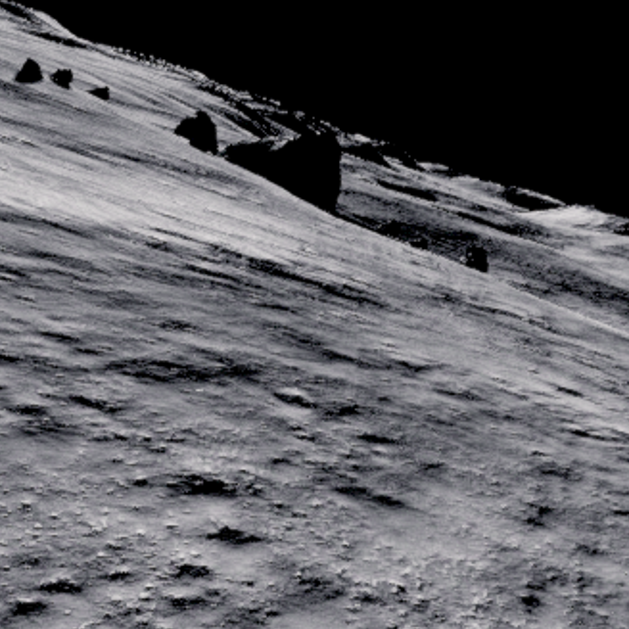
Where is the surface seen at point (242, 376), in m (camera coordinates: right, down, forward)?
(-1.26, 1.20, 12.23)

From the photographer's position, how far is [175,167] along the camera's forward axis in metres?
37.0

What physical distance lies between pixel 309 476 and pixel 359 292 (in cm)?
1326

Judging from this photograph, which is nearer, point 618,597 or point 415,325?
point 618,597

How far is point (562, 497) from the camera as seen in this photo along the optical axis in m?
11.1

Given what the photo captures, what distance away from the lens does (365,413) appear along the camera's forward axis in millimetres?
12241

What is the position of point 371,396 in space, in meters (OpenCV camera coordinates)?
(1.30, 1.76, 13.19)

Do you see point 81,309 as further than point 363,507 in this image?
Yes

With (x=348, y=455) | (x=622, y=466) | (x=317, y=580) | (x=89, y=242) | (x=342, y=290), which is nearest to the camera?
(x=317, y=580)

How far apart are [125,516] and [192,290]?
9388 millimetres

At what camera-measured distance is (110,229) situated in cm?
1972

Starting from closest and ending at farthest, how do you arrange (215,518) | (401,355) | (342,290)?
1. (215,518)
2. (401,355)
3. (342,290)

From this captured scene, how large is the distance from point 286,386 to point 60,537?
230 inches

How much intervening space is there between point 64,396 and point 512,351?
15267 millimetres

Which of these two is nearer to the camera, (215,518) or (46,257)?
(215,518)

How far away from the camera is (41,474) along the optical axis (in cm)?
793

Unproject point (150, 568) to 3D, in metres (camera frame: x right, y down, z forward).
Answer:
(-1.64, 2.67, 6.89)

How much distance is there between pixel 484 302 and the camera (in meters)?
28.0

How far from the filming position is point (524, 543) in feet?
30.2

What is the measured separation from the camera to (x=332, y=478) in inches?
377

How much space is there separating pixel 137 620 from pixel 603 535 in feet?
25.6

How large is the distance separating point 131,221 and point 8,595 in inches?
654

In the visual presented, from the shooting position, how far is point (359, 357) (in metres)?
15.4
